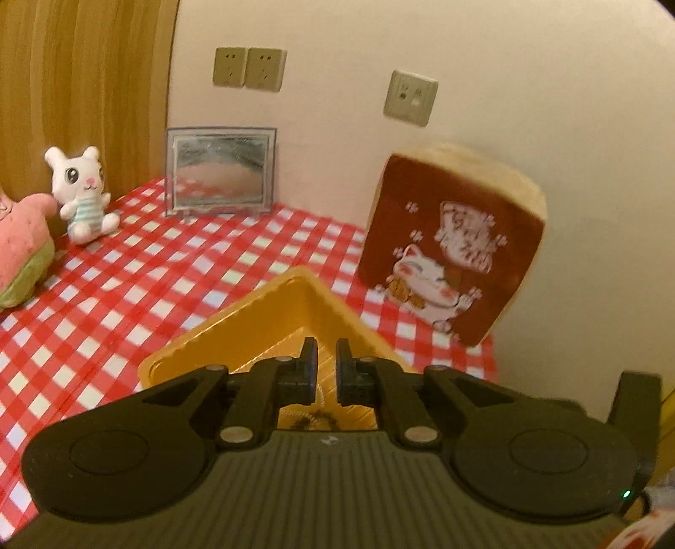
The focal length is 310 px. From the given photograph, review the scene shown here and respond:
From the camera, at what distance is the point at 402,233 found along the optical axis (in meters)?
0.442

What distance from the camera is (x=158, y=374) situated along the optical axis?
26.6 centimetres

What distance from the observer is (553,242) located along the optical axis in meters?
0.545

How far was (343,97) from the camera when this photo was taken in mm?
537

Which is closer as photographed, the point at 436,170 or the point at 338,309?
the point at 338,309

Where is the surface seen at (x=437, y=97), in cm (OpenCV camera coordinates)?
(19.6, -30.8, 48.6)

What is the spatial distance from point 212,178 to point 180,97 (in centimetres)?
27.4

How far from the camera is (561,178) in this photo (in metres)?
0.476

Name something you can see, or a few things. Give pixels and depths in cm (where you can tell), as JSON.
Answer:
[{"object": "tray", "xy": [253, 316], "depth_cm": 31.6}, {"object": "pearl strand", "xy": [322, 395]}]

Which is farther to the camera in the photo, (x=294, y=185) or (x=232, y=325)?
(x=294, y=185)

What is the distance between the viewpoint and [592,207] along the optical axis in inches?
18.69

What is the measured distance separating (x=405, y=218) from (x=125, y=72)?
0.632 meters

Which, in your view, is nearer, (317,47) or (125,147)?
(317,47)

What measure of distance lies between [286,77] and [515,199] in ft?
1.576

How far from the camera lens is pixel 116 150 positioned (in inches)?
21.07

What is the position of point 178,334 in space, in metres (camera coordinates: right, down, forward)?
(-0.193, 0.085, 0.365)

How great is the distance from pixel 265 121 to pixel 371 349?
0.536 metres

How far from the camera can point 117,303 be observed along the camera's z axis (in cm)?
37.4
